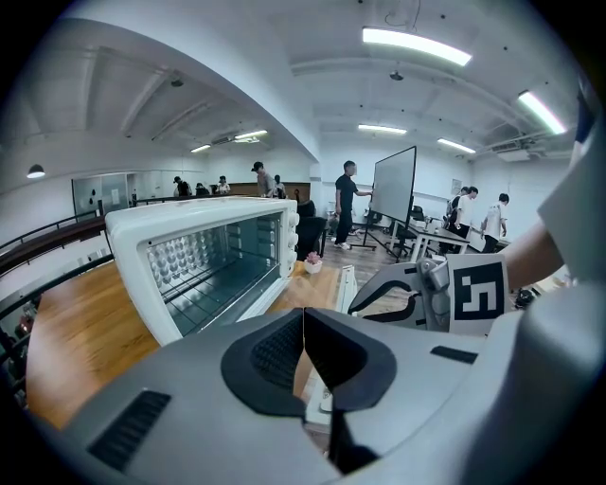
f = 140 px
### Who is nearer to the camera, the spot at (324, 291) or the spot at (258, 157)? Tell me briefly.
The spot at (324, 291) is in front.

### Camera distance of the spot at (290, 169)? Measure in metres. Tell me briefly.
Somewhere near 4.57 m.

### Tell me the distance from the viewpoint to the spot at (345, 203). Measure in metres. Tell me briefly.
2.56 m or so.

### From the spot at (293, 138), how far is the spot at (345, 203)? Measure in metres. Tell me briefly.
1.66 m

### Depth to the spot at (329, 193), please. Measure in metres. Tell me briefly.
It's roughly 4.56 m from the lens.

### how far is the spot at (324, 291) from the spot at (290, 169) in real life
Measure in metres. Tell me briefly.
4.88 m or so.

